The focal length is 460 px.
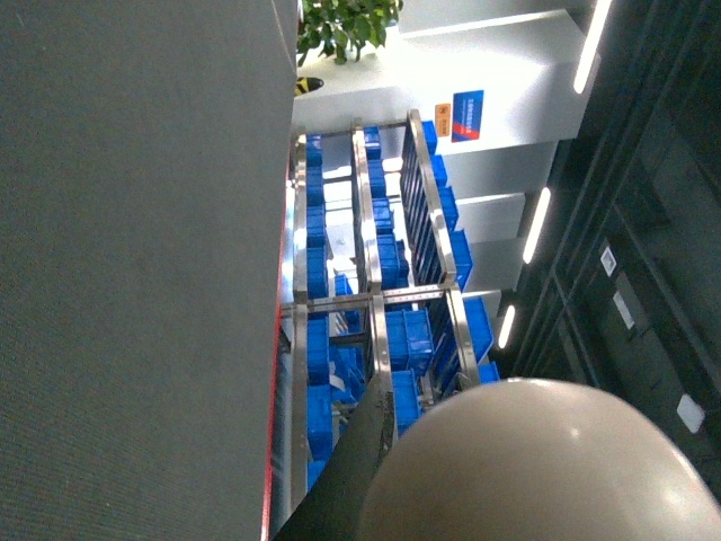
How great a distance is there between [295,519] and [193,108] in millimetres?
501

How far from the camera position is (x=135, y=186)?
0.347 meters

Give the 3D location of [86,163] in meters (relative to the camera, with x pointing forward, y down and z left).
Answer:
(0.290, -0.074, 0.183)

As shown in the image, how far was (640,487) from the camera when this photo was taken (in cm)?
6.7

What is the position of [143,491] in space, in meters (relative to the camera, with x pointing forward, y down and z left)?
(0.301, 0.143, 0.152)

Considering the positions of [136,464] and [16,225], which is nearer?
[16,225]

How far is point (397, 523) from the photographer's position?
0.073m

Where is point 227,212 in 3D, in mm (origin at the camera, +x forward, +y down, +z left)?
(550, -81, 174)

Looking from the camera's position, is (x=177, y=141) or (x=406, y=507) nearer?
(x=406, y=507)

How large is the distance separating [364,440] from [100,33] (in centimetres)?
37.3

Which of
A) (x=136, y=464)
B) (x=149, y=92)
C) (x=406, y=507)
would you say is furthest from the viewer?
(x=149, y=92)

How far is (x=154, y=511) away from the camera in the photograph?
31.3 centimetres

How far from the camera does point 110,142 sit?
320mm

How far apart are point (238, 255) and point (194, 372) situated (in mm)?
205

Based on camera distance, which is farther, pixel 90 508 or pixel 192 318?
pixel 192 318

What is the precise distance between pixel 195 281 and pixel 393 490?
395mm

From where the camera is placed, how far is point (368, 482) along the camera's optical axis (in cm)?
8.4

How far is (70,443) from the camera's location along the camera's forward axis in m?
0.245

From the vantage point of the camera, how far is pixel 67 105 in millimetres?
267

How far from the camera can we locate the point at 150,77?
396 mm

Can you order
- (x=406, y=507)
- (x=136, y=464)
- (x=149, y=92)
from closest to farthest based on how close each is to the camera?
(x=406, y=507) < (x=136, y=464) < (x=149, y=92)

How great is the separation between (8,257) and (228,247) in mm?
314
